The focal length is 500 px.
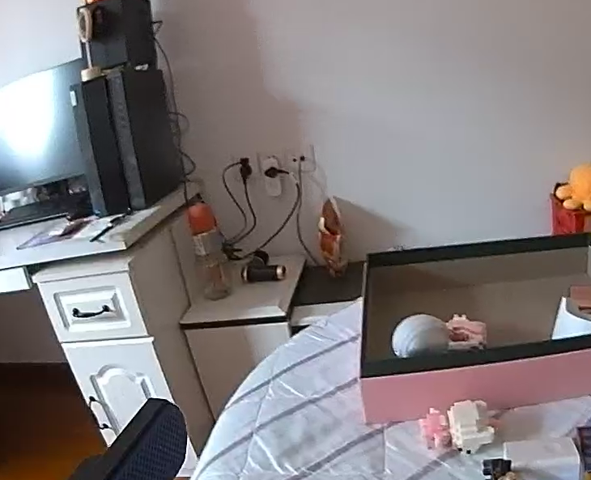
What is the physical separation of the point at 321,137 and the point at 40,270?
2.856 ft

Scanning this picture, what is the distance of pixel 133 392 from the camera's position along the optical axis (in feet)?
3.94

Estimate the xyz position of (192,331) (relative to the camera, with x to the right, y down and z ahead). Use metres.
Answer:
(-0.278, 0.237, 1.292)

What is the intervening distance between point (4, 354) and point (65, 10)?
4.831 feet

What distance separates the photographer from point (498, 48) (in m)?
1.30

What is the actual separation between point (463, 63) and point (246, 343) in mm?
995

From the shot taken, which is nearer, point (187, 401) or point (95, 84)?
point (95, 84)

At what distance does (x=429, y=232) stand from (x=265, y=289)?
0.53 metres

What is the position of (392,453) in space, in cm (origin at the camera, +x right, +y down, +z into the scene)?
(6.7, 15.7, 33.7)

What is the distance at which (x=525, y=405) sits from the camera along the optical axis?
352mm

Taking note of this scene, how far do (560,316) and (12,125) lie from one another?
5.379 feet

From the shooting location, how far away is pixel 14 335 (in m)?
1.92

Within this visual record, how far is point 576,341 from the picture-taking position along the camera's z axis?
0.33 meters

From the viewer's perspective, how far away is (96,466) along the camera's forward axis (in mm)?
84

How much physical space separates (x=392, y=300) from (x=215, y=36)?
1.15 meters

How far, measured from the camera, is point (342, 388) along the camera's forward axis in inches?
16.87

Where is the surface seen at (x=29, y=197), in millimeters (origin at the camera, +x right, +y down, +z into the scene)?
(-943, -154, 1574)

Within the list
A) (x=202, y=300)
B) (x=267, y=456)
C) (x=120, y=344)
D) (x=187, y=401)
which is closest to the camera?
(x=267, y=456)

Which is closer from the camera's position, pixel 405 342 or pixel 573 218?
pixel 405 342

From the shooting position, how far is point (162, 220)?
1282mm

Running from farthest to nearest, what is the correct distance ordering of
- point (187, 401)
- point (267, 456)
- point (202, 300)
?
point (202, 300)
point (187, 401)
point (267, 456)

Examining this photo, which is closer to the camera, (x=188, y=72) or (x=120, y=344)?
(x=120, y=344)

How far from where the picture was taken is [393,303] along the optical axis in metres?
0.55
